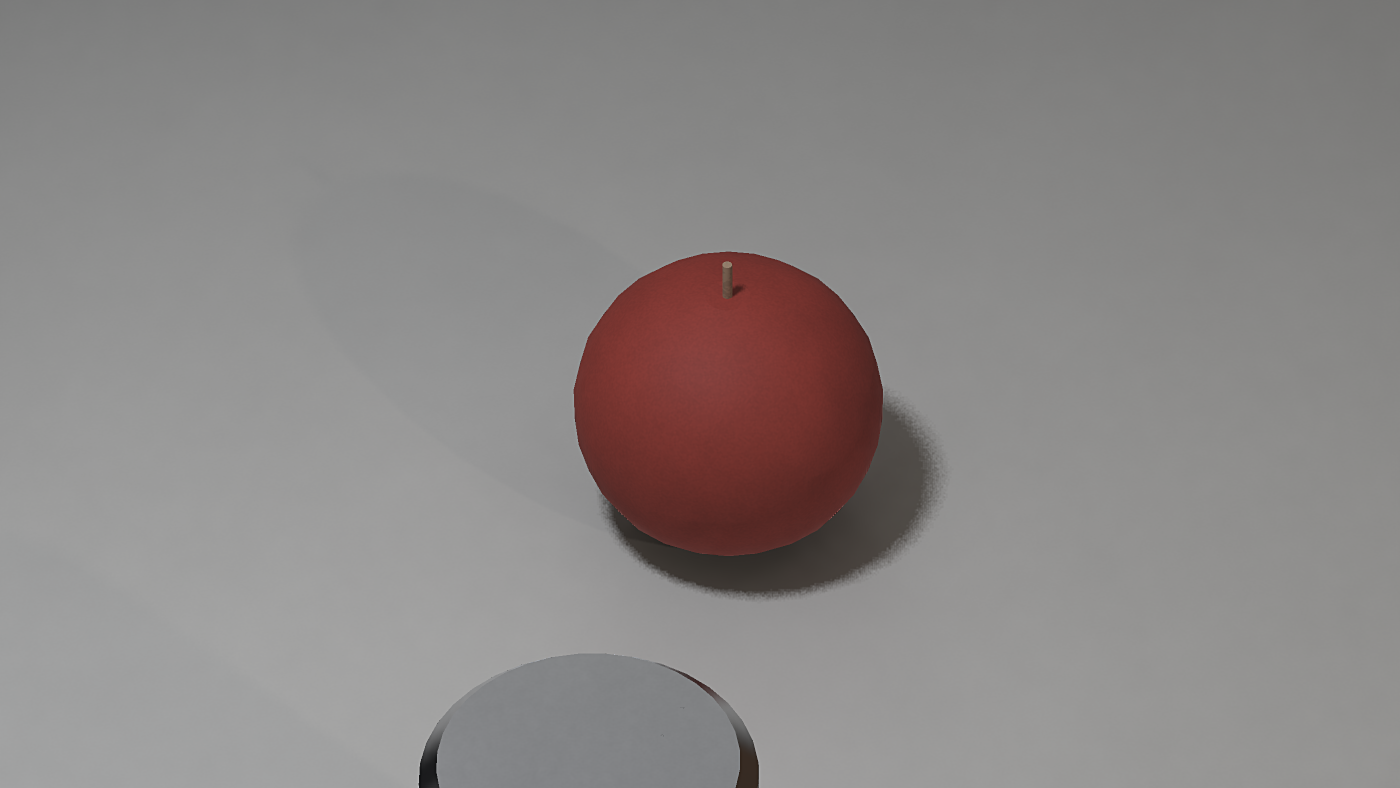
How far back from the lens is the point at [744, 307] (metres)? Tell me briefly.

1.23 metres, roughly.

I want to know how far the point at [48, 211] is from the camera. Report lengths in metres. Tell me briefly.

About 1.38 metres.

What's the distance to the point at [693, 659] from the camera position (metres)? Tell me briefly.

I'd say 1.24 metres.

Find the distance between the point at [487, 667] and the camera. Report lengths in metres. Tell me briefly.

The camera is 1.24 metres from the point at [487, 667].

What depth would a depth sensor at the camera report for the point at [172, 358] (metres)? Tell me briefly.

Looks like 1.33 metres.

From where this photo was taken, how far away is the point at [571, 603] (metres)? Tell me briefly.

Around 1.26 metres.

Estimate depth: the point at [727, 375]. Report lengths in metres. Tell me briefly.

1.22 metres from the camera.

